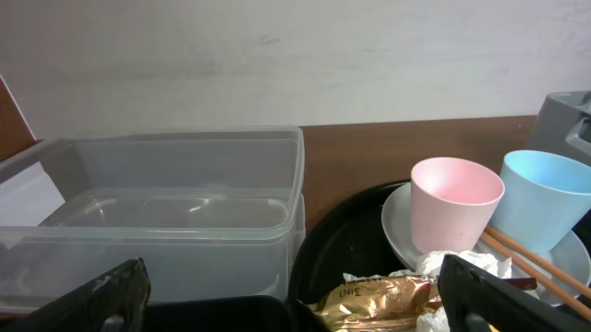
From the tips of the fingers, how far forward along the approach axis is the pale round plate at (567, 256), in m?
0.147 m
Forward gap along the tool axis between gripper tips and the light blue cup at (545, 204), in m?
0.156 m
I'm aiming for the pale round plate at (567, 256): left or right from here?
right
gripper has to go left to reach the light blue cup at (545, 204)? Write 1 for yes and 0 for no.
0
